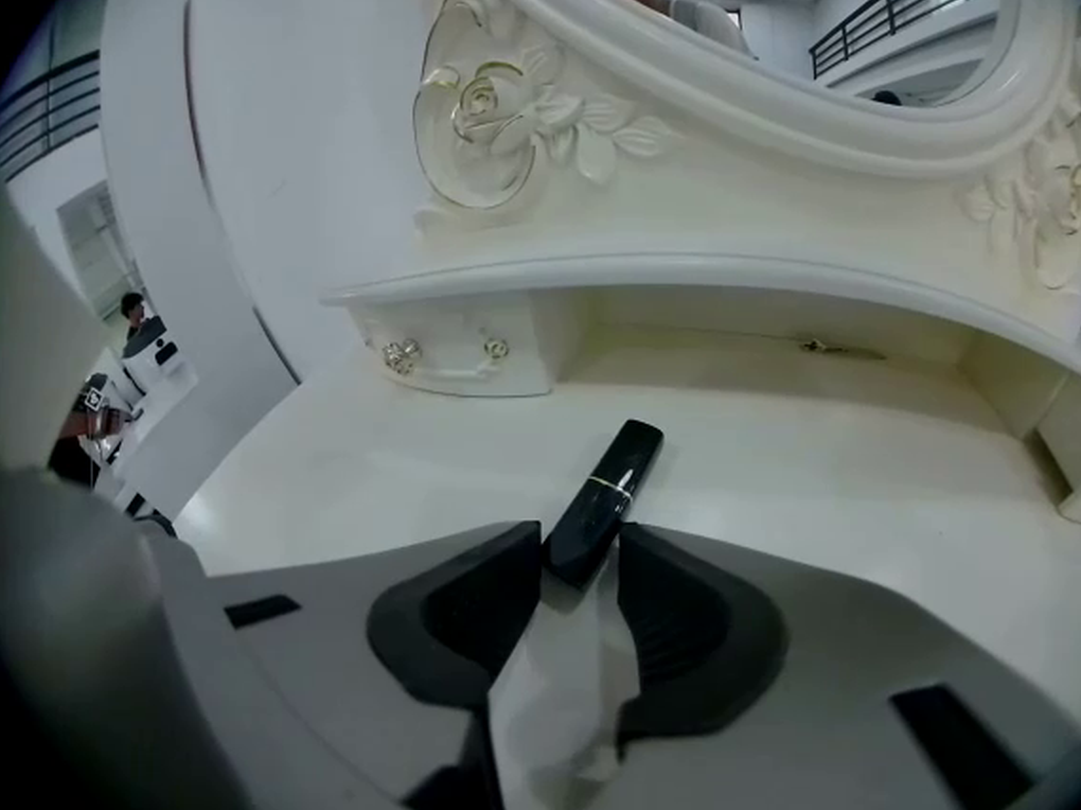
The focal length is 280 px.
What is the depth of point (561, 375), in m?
0.194
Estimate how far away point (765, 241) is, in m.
0.173
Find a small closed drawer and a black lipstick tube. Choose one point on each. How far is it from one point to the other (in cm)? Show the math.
Small closed drawer: pixel (445, 358), depth ≈ 17.1 cm
Black lipstick tube: pixel (604, 493), depth ≈ 11.6 cm
Difference in the image plane ≈ 11.5 cm
Depth difference = 17.1 - 11.6 = 5.5 cm
Distance = √(difference in the image plane² + depth difference²) = √(11.5² + 5.5²) = 12.7 cm
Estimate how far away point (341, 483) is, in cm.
14.0
